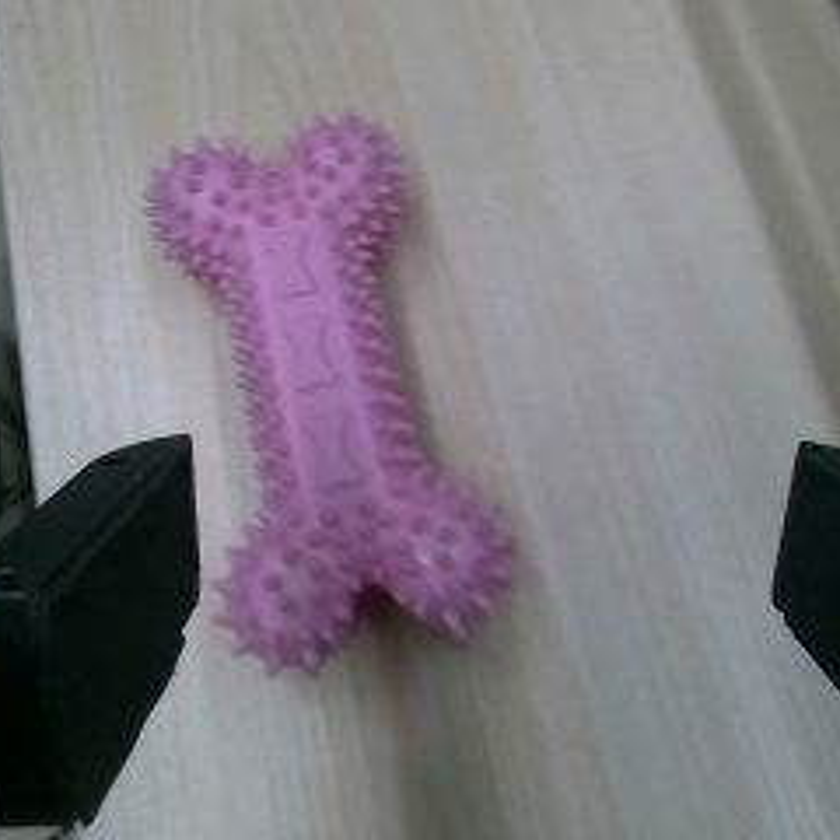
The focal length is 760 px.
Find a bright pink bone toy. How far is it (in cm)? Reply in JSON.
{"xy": [274, 232], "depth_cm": 16.1}
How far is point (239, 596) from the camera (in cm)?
14.3
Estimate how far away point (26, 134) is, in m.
0.20
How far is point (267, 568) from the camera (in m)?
0.14
